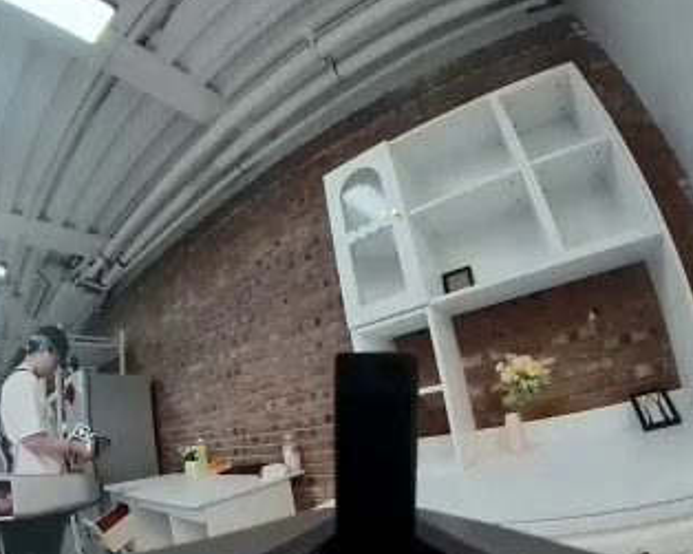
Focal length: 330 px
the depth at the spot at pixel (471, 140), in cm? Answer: 119.0 centimeters
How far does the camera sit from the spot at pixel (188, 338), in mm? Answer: 2230 millimeters
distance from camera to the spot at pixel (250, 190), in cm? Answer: 218.5 centimeters
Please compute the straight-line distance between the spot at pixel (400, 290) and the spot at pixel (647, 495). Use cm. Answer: 82.1 centimeters
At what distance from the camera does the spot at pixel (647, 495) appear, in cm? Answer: 33.3 centimeters
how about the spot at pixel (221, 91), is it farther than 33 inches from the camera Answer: yes
